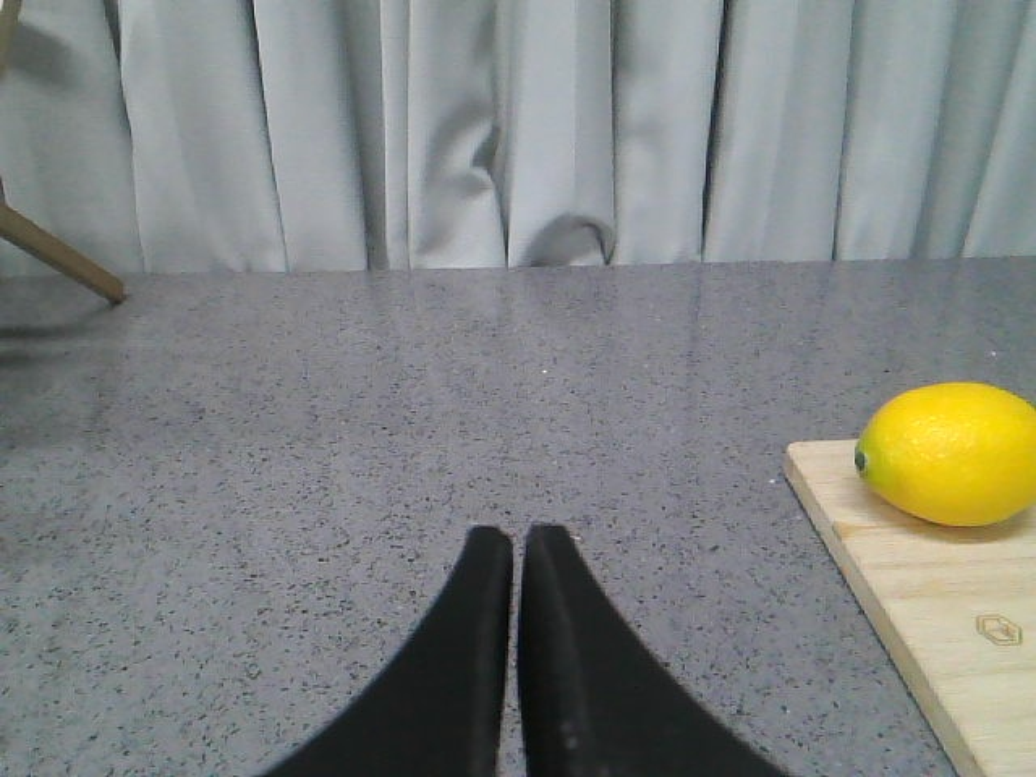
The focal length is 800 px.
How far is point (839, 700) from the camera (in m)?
0.31
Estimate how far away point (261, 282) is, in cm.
70.6
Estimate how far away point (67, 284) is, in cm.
70.5
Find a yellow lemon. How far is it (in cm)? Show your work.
Location: (947, 449)
Endpoints: (945, 384), (945, 523)
Size in the image = 523 - 384 = 139 px
True size ≈ 6.2 cm
Depth = focal length · true size / size in the image = 800 · 6.2 / 139 = 35.7 cm
